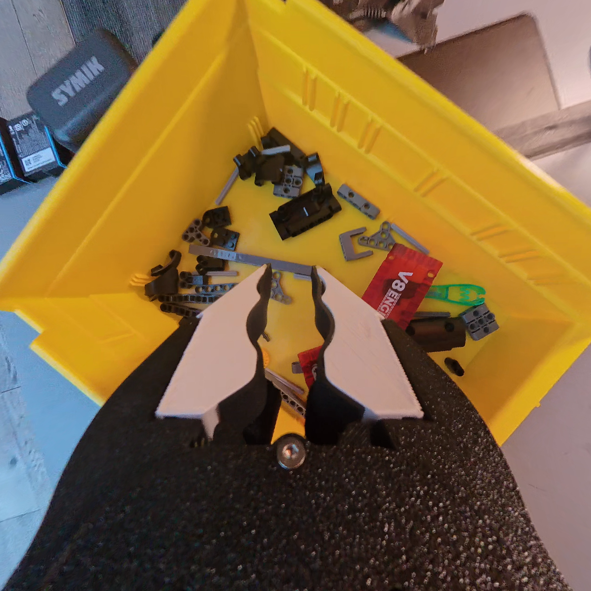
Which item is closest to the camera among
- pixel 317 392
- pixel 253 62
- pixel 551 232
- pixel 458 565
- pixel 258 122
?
pixel 458 565

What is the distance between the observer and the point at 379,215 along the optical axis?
211 millimetres

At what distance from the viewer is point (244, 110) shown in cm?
17.8

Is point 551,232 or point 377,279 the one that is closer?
point 551,232

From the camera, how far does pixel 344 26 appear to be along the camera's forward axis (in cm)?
11.3

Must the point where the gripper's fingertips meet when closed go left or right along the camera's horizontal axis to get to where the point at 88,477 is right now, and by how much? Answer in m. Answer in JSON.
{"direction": "left", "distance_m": 0.043}

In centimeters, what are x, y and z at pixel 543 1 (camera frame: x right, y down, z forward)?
(20.4, -24.2, 20.4)

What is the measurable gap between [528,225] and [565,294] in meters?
0.059

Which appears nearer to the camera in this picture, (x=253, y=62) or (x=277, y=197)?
(x=253, y=62)

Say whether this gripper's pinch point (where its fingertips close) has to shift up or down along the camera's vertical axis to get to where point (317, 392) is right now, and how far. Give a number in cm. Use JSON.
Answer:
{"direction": "down", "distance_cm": 4.5}

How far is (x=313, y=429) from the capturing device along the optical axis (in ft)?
0.672

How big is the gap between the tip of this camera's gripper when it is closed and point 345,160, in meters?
0.097

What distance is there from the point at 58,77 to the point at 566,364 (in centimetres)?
38.2

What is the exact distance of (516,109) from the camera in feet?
0.682

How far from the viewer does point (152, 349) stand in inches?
6.75

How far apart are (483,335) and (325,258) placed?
0.144 m

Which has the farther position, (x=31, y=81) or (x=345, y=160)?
(x=31, y=81)

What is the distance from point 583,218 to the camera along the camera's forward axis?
11.1cm

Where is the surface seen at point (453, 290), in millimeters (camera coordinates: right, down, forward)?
(131, -4, 205)

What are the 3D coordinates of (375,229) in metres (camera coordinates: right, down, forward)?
(0.069, -0.056, 0.212)

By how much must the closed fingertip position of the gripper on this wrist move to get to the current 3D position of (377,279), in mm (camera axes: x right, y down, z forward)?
(67, 2, 49)

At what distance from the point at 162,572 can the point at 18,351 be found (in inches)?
11.85

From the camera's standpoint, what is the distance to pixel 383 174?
0.556 ft

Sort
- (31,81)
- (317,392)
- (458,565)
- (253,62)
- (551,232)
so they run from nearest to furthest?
1. (458,565)
2. (317,392)
3. (551,232)
4. (253,62)
5. (31,81)

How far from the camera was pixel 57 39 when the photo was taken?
2.873 feet

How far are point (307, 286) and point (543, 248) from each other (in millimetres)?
149

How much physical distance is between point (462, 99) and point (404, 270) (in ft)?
0.512
